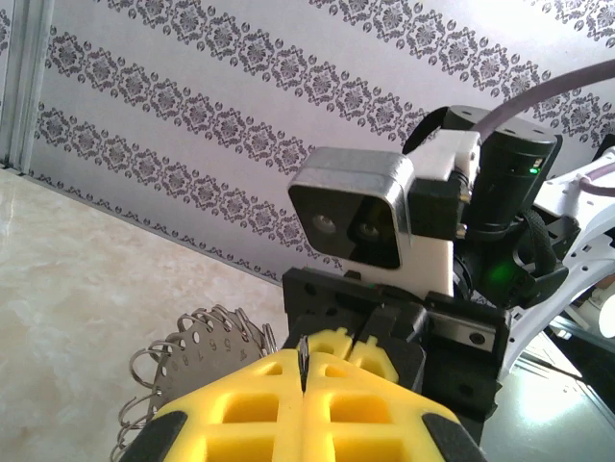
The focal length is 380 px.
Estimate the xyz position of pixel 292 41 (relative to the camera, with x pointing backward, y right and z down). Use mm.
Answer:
(-612, -14, -313)

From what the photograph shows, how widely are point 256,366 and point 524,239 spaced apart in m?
0.22

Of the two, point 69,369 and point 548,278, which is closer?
point 548,278

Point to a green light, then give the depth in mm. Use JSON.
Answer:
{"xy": [531, 170], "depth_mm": 188}

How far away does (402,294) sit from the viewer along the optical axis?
0.17 m

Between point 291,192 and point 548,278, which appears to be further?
point 548,278

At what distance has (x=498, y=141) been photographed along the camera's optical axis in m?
0.18

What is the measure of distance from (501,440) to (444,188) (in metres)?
0.60

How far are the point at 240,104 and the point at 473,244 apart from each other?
526 mm

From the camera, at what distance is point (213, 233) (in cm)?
75.1

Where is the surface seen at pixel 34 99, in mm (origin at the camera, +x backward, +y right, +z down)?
(-666, -476, -240)

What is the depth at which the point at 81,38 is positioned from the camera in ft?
2.07

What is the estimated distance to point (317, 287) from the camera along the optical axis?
0.579 feet

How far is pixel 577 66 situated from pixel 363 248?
0.68 m

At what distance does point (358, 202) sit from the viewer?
0.13m

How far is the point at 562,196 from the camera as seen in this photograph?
303 mm

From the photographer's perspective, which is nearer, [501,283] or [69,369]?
[501,283]

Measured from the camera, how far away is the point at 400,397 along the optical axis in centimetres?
6.9
